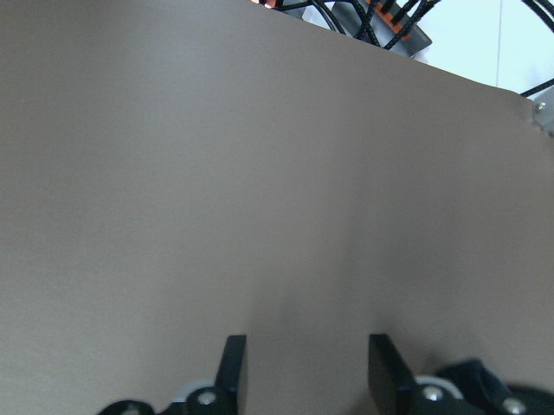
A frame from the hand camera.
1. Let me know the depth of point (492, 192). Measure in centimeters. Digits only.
31.4
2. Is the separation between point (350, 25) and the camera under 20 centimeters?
No
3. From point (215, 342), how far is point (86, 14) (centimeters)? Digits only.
24.4
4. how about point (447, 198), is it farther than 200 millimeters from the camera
Yes
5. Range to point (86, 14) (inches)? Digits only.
11.2
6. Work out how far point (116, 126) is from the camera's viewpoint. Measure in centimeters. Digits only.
26.8
